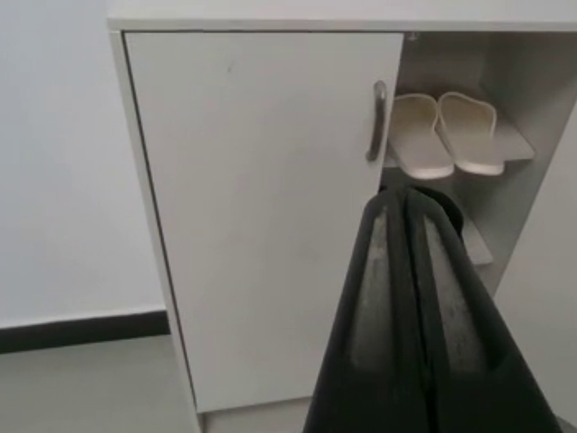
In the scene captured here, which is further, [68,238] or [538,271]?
[68,238]

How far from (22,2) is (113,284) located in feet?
1.849

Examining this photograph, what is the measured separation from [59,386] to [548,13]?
1.124m

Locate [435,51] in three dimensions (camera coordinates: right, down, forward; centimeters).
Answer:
(25.1, -28.2, 89.3)

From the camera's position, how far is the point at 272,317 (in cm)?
80.9

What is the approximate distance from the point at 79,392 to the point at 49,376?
76 mm

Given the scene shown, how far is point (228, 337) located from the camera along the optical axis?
82.0cm

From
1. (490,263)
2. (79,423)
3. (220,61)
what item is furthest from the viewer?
(79,423)

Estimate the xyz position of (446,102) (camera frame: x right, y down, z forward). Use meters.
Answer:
(0.239, -0.173, 0.787)

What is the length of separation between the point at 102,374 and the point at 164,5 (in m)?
0.897

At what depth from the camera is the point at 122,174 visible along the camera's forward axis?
96.5 cm

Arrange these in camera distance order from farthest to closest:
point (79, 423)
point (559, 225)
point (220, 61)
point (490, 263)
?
point (79, 423) → point (490, 263) → point (559, 225) → point (220, 61)

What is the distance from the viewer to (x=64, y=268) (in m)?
1.092

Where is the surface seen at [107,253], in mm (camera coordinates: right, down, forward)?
(-344, 72, 1081)

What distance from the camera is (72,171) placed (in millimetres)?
949

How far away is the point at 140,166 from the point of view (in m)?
0.580

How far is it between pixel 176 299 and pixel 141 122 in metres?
0.273

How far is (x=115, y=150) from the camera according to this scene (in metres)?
0.932

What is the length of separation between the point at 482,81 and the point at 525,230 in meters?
0.303

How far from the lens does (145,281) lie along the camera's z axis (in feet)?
3.756

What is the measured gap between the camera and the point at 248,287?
751mm

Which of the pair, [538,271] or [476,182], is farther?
[476,182]
